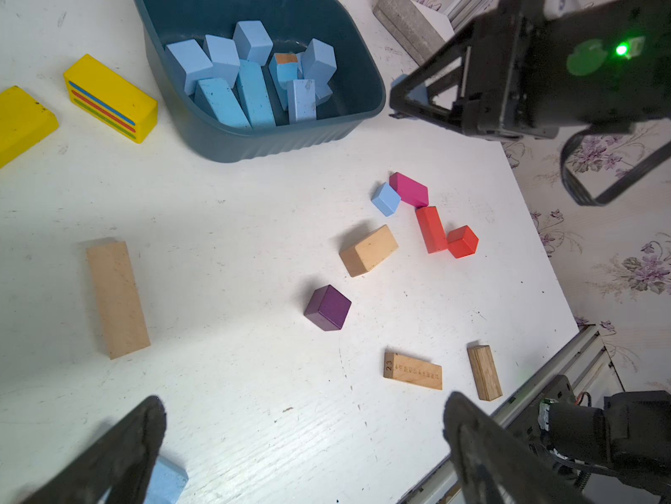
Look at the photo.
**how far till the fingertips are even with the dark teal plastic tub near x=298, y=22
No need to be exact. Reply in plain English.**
That'd be 14 inches.

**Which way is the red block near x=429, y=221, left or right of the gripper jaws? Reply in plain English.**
I'm going with right.

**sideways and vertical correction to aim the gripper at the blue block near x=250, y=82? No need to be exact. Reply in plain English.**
Adjust 2 inches left and 4 inches up.

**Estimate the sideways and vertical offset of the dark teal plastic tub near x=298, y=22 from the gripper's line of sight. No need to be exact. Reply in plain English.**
Move 0 inches left and 6 inches up.

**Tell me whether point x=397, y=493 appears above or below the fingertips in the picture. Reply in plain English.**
Point x=397, y=493 appears below the fingertips in the picture.

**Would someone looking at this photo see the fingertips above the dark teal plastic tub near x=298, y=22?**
No.

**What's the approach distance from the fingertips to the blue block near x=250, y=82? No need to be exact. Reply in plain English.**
Approximately 11 inches.

